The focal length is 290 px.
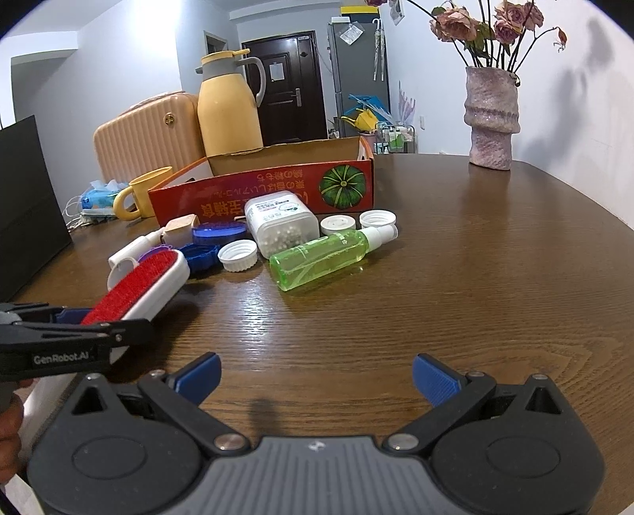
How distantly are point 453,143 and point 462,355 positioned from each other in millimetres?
1455

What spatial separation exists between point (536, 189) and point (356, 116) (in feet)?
8.44

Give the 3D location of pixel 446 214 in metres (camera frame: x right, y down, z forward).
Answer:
(0.171, -0.095, 0.358)

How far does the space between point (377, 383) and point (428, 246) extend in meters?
0.18

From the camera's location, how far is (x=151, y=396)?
6.9 centimetres

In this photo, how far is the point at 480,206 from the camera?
37.4cm

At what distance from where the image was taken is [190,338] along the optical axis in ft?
0.72

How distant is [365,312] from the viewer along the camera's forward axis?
22.4cm

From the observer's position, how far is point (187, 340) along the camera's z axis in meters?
0.22

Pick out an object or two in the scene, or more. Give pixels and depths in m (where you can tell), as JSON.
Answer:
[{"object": "clear green spray bottle", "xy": [325, 254]}, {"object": "table", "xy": [436, 297], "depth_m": 0.228}]

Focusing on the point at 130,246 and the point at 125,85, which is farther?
the point at 125,85

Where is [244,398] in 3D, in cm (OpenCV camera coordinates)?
(-4.6, 7.0, 17.1)

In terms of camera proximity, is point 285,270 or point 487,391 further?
point 285,270

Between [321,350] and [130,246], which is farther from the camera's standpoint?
[130,246]

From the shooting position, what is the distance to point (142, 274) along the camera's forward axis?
22.1 centimetres

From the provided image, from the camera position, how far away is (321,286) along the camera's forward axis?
257 mm

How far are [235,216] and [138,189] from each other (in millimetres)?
252

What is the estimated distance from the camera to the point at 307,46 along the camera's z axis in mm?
3486
